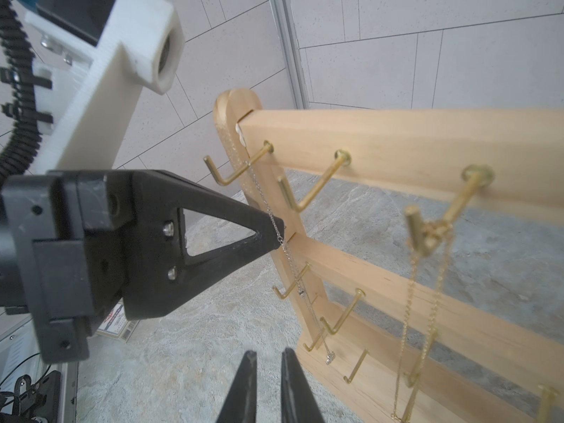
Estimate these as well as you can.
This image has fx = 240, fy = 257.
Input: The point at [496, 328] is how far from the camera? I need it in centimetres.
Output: I'd say 11.1 cm.
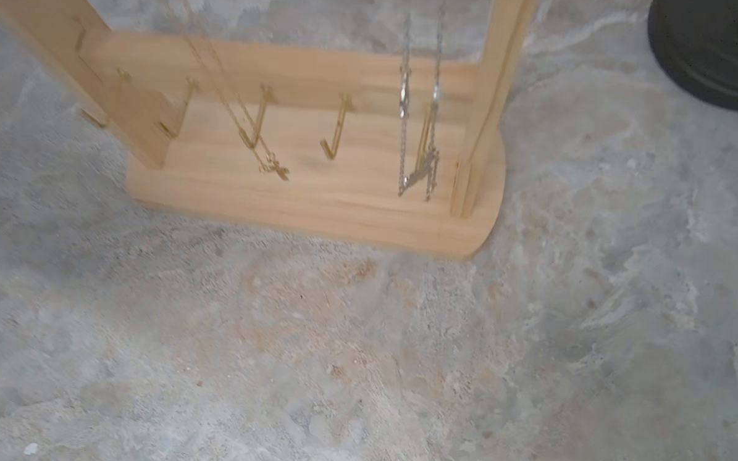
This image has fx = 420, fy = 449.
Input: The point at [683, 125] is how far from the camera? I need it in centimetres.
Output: I'd say 28.3 cm.
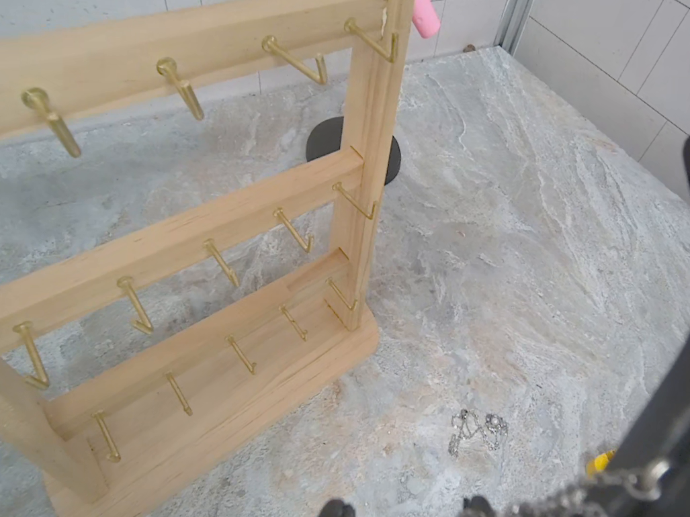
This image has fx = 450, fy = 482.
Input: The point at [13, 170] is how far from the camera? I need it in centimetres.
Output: I'd say 48.8 cm.
